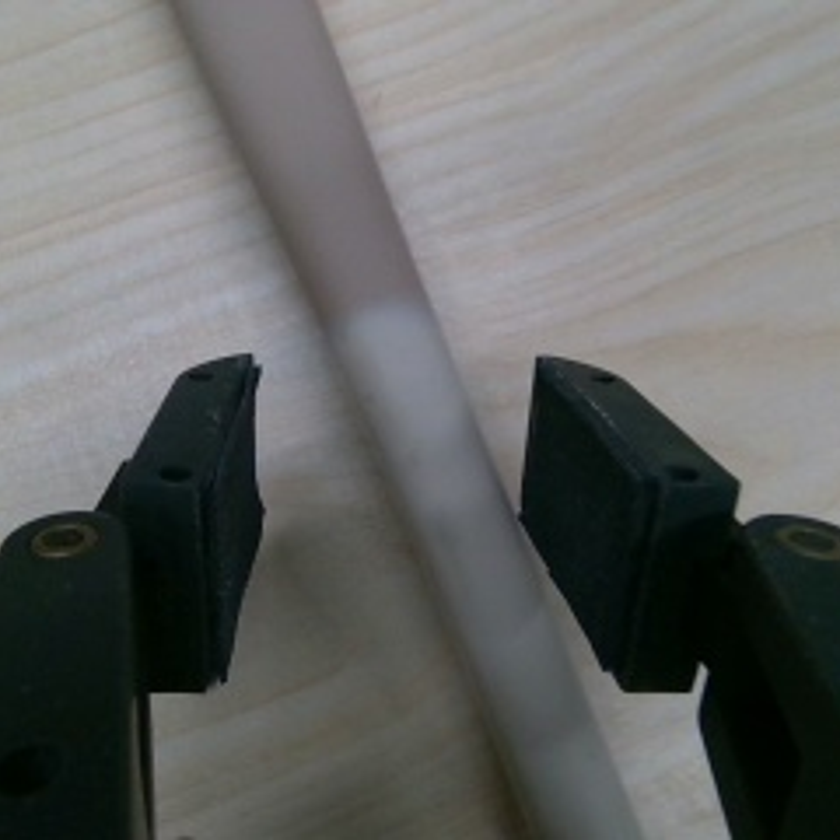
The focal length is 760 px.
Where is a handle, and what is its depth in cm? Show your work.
Position in the image: (302, 159)
Opposite edges: (366, 436), (467, 396)
Size in the image = √((467 - 366)² + (436 - 396)²) = 109 px
Actual size ≈ 1.6 cm
Distance = focal length × actual size / size in the image = 760 × 1.6 / 109 = 11.2 cm
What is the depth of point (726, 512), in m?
0.074
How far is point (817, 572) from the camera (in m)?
0.067
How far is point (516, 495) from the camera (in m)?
0.108
